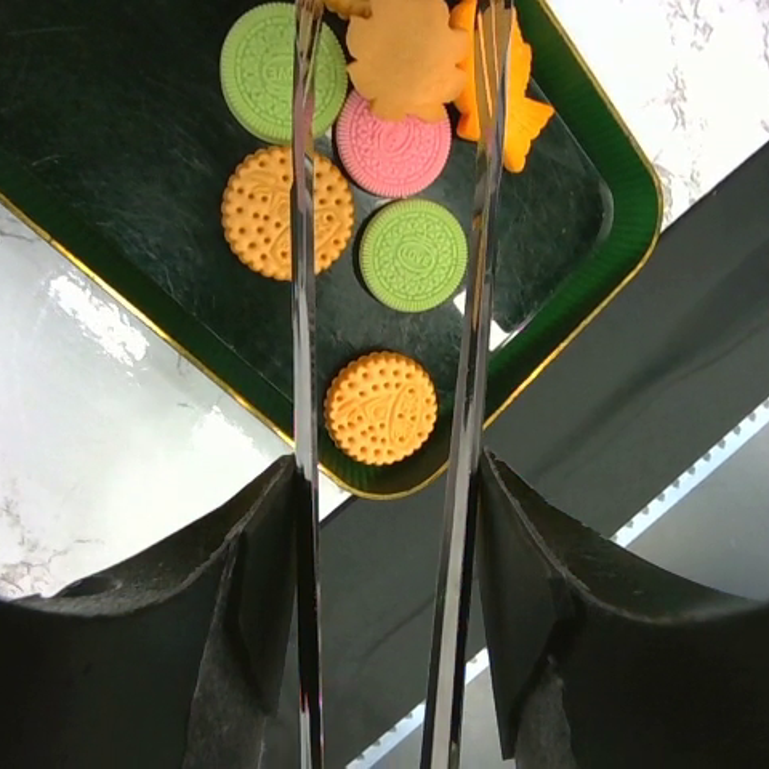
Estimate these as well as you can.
Along the gripper's forward direction, how far do the fingertips have left to the scalloped orange cookie near (380, 401)? No need to be exact.
=> 0.08 metres
how far do I still have to push forward to be even with the orange star cookie near (527, 112)
No need to be exact.
=> 0.15 metres
You're trying to reach the orange star cookie near (527, 112). Move left or right?
=> right
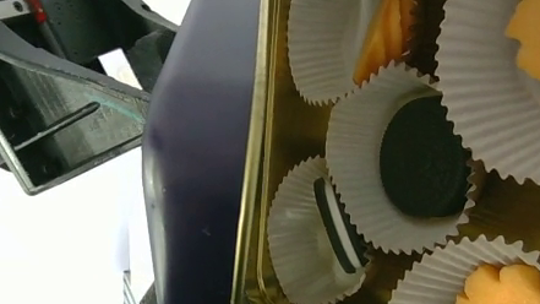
Along the gripper's forward direction, how far do the fingertips have left to the ruffled paper liner near (408, 86)? No need to be exact.
=> 0.08 metres
You're trying to reach the ruffled paper liner near (408, 86). Move left or right?
=> right
